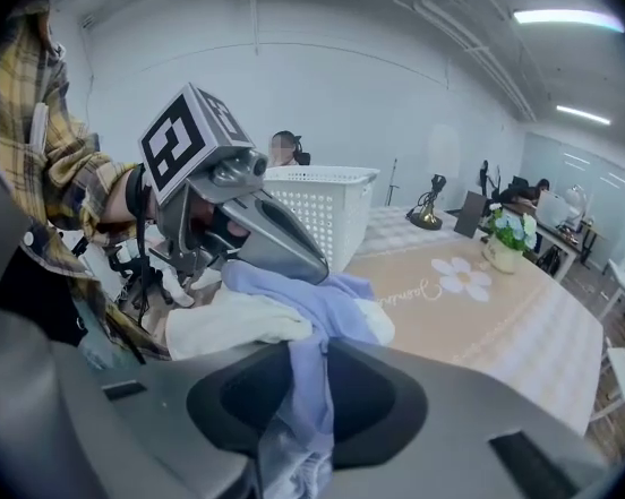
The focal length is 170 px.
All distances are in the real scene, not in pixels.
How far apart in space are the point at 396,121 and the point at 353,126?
0.59 meters

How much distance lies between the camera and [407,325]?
0.26 metres

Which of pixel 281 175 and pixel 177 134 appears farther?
pixel 281 175

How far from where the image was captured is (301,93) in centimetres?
125.8

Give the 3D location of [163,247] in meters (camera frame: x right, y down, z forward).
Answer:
(-0.149, -0.003, 0.139)

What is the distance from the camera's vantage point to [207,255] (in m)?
0.13

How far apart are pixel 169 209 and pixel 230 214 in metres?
0.04

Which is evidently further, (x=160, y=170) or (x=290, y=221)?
(x=290, y=221)

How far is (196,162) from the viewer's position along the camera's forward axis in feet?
0.28

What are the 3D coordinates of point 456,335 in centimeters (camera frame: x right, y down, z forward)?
(25.3, 15.0, 22.6)

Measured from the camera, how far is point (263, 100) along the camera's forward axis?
3.976 ft

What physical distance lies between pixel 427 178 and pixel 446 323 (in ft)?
8.65

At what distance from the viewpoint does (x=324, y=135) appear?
1524 millimetres

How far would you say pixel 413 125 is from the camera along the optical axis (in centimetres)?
165.8

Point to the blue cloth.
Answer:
[305,398]

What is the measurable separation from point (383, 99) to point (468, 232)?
6.034 ft

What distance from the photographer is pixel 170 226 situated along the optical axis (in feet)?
0.33

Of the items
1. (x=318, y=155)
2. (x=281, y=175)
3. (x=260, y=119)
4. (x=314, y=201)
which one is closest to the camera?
(x=314, y=201)
